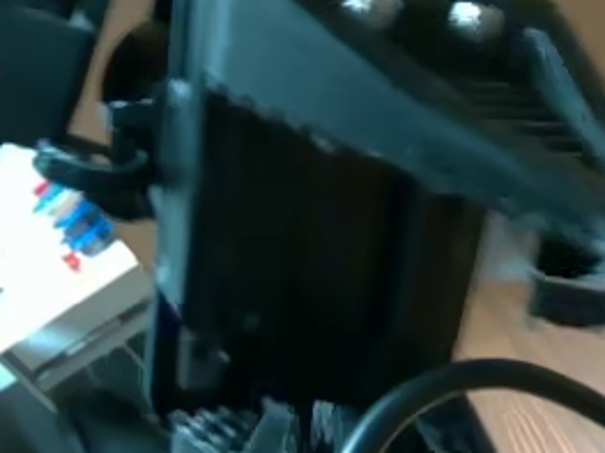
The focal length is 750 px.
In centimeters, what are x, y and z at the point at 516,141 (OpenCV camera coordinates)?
(2.7, -1.1, 9.3)

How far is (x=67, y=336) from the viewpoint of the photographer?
2546 mm

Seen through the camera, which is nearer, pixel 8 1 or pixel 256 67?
pixel 256 67

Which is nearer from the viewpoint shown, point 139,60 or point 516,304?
point 139,60

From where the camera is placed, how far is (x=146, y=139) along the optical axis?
0.623ft

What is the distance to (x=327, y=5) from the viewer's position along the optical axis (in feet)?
0.360

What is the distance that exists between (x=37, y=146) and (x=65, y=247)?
2.055 metres

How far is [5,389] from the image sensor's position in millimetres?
2630

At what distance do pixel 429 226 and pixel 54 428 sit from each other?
9.138 ft

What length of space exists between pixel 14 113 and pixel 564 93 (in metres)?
0.138

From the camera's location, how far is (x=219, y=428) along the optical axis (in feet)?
0.522

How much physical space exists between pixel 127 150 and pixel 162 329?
0.174 ft

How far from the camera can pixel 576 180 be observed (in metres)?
0.088

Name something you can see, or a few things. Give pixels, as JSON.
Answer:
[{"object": "cable", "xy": [516, 375]}]

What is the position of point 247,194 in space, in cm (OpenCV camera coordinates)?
(-1.0, -0.6, 13.8)

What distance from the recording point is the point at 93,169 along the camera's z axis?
19.1 centimetres

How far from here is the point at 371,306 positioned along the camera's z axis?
16.2 cm

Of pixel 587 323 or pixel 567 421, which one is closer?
pixel 587 323
